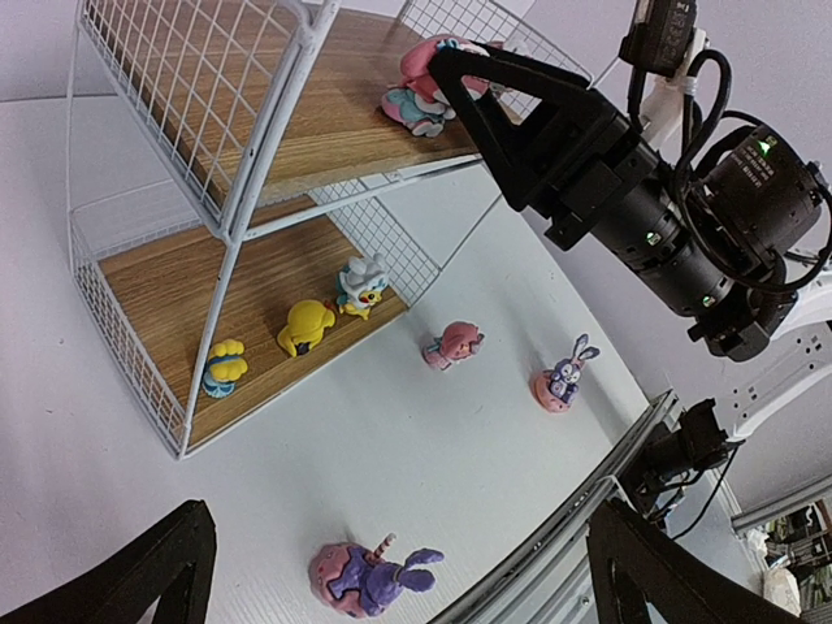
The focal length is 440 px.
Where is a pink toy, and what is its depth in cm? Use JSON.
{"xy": [354, 579], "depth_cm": 27.7}
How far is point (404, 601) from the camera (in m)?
0.311
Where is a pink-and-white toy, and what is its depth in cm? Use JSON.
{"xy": [417, 104], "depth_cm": 20.8}
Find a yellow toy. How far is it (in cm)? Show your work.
Position in the image: (310, 319)
Edge pixels: (290, 312), (319, 341)
Span in the image = √((319 − 290)² + (341 − 312)²) = 41 px
True span ≈ 3.5 cm
Depth = focal length × true span / span in the image = 440 × 3.5 / 41 = 37.6 cm
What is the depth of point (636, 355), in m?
0.734
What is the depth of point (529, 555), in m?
0.386
